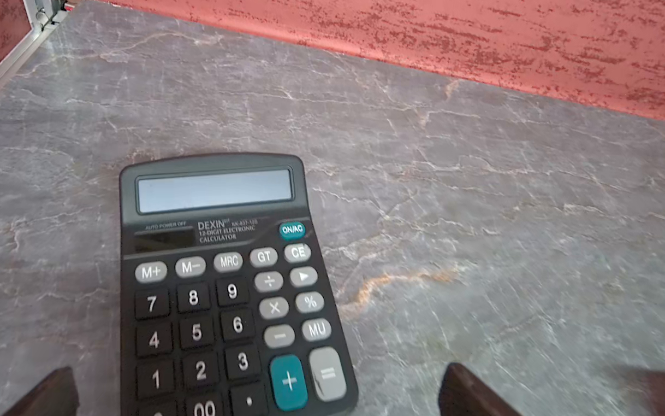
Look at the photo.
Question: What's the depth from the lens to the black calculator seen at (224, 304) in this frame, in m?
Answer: 0.197

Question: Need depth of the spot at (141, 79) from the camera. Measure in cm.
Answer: 30.6

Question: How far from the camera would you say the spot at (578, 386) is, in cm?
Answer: 27.1

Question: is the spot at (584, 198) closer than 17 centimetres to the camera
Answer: Nope

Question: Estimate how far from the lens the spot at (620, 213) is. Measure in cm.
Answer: 38.9

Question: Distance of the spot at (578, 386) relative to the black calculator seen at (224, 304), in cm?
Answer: 22.3

